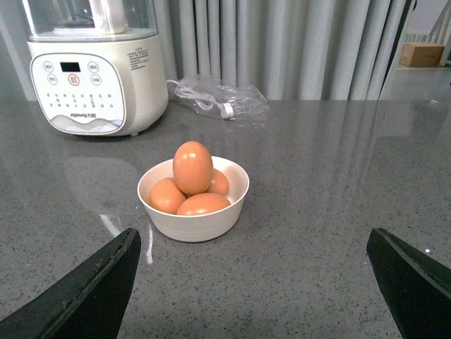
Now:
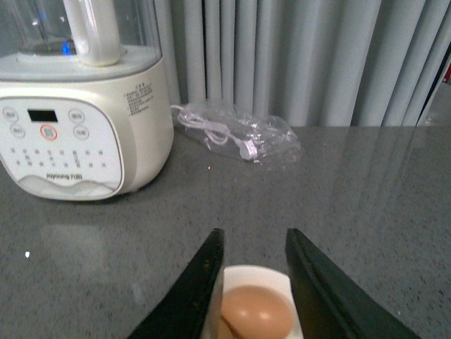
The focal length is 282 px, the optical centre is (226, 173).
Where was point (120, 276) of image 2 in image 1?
[119, 175]
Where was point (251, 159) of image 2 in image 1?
[228, 117]
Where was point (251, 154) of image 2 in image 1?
[228, 112]
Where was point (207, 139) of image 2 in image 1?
[196, 106]
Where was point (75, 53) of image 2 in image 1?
[93, 27]
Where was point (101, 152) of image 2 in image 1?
[109, 96]
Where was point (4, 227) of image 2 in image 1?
[39, 153]
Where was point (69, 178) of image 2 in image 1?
[86, 116]
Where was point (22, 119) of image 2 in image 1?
[56, 70]
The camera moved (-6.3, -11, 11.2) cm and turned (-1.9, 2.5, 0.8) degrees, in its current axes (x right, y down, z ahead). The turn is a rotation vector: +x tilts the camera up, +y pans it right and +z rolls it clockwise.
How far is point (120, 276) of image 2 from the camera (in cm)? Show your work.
In image 1: (119, 175)
Lens distortion: small
With the camera's turn undone = (119, 175) rotated by (1.9, -2.5, -0.8) degrees = (105, 167)
Parallax in y = 167 − 276 = -109 px
Pixels from centre = 167 − 173 = -6 px
Depth = (focal length × move down − pixels from centre × move ahead) ÷ parallax = (282 × (-11) − (-6) × 11.2) ÷ (-109) = (-3102 − (-67.2)) ÷ (-109) = -3034.8 ÷ (-109) = 27.8 cm
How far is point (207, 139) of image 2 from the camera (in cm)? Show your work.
In image 1: (196, 106)
Lens distortion: small
With the camera's turn undone = (196, 106) rotated by (1.9, -2.5, -0.8) degrees = (182, 96)
Parallax in y = 96 − 139 = -43 px
Pixels from centre = 96 − 173 = -77 px
Depth = (focal length × move down − pixels from centre × move ahead) ÷ parallax = (282 × (-11) − (-77) × 11.2) ÷ (-43) = (-3102 − (-862.4)) ÷ (-43) = -2239.6 ÷ (-43) = 52.1 cm
